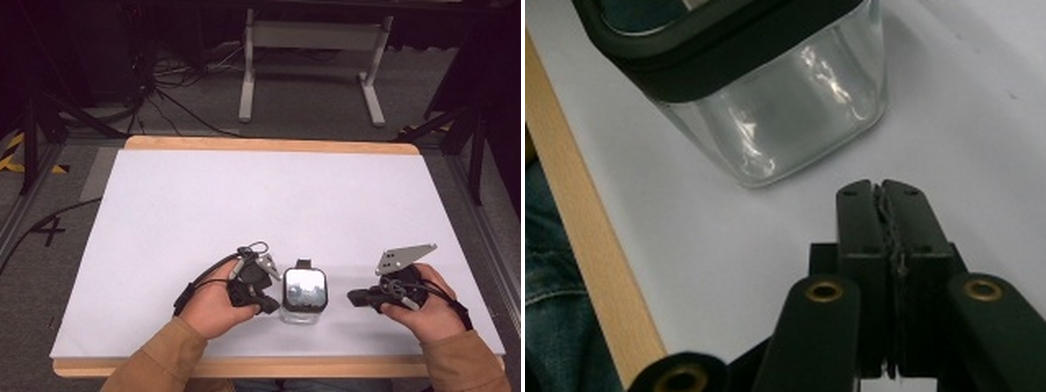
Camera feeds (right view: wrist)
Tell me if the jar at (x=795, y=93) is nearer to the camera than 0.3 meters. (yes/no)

yes

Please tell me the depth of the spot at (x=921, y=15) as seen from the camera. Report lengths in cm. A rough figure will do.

18

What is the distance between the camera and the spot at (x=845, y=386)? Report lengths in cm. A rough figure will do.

5

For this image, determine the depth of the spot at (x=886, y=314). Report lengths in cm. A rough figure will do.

8

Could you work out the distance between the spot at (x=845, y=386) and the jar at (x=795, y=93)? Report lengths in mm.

97

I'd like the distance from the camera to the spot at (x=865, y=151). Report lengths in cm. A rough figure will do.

17

